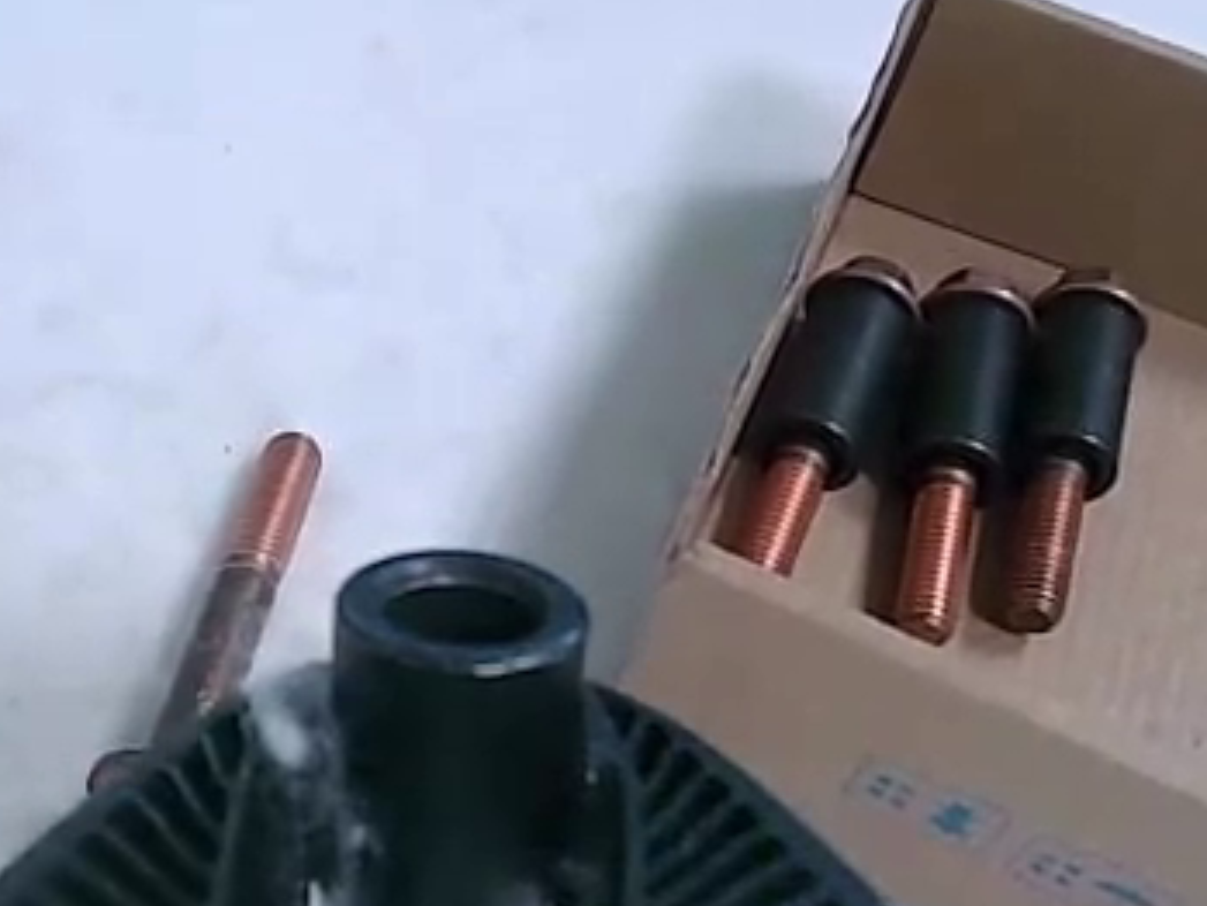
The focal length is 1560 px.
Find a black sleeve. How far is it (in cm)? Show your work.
Location: (458, 845)
Endpoints: (345, 797), (579, 817)
Size in the image = sqrt((579 - 345)**2 + (817 - 797)**2) = 235 px
Actual size ~ 1.9 cm
Distance = focal length * actual size / size in the image = 1560 * 1.9 / 235 = 12.6 cm
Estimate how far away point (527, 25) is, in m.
0.309
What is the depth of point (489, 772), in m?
0.119
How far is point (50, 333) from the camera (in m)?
0.251
